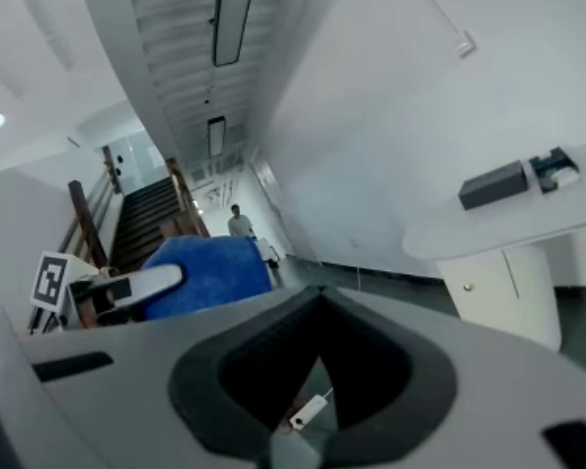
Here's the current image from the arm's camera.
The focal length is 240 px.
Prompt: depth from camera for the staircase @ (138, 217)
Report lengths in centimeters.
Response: 401.0 cm

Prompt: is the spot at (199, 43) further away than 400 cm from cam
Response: no

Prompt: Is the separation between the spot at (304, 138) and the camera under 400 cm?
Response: yes

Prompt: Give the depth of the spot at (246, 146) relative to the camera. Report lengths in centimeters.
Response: 414.8 cm

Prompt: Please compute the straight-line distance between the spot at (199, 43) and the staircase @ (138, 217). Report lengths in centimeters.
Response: 344.7 cm

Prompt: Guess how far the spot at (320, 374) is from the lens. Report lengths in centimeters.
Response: 165.3 cm

